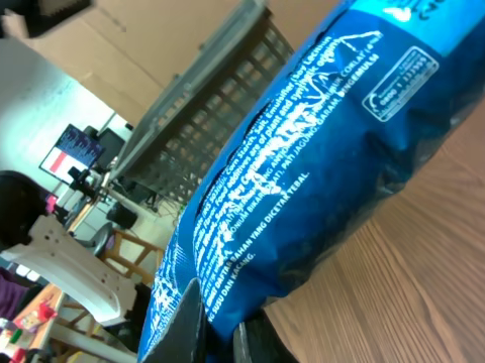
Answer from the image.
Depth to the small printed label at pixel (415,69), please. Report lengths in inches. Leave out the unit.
2.9
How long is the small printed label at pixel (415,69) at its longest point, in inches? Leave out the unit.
0.7
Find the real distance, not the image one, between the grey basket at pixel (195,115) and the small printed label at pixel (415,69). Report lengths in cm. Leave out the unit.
48.5
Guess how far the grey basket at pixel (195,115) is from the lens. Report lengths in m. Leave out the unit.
0.544
